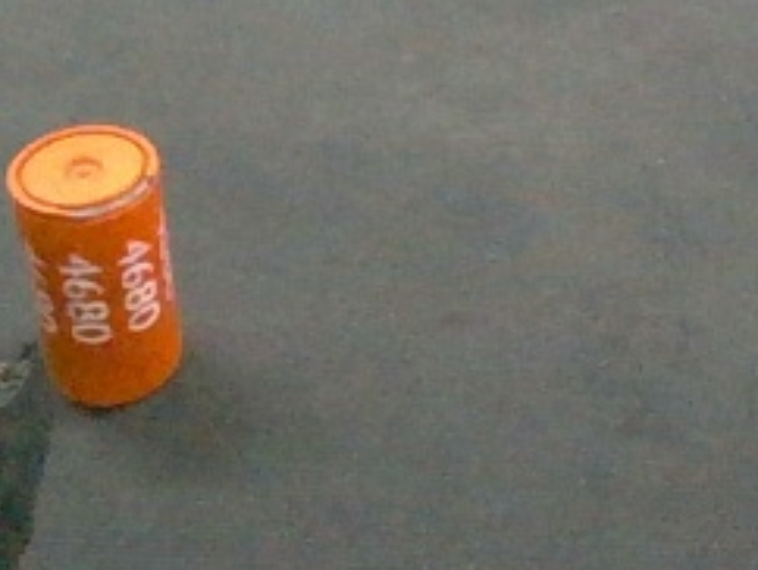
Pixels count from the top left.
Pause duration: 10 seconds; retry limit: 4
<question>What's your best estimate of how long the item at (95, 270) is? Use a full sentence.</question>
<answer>Along its longest axis, the item at (95, 270) measures 9 cm.</answer>
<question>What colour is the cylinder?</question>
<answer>Orange</answer>
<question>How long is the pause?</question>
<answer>10 seconds</answer>
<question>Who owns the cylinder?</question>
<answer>I can't tell from the photo who owns it.</answer>
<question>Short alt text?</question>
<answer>Labelled orange cylinder standing on a grey surface</answer>
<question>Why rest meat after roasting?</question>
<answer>Resting helps the meat hold on to its juices when it is sliced.</answer>
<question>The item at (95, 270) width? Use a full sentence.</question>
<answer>The item at (95, 270) is approximately 4 cm in width.</answer>
